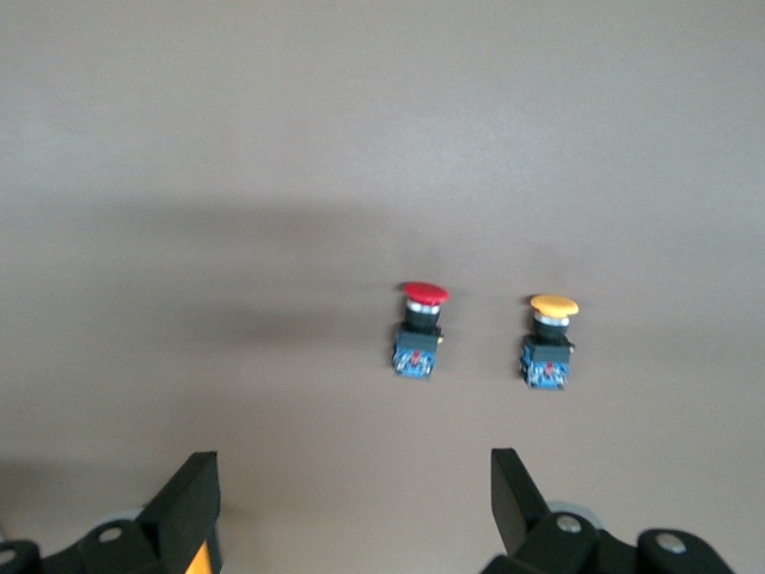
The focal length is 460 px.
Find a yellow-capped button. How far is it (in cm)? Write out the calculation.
Pixel: (551, 305)
Endpoints: (530, 304), (578, 309)
Size in the image = √((578 - 530)² + (309 - 304)²) = 48 px
Physical size ≈ 3.8 cm
Distance = focal length · physical size / size in the image = 460 · 3.8 / 48 = 36.4 cm
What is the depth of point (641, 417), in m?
0.434
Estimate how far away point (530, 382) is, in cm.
39.7
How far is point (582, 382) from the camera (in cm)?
42.5
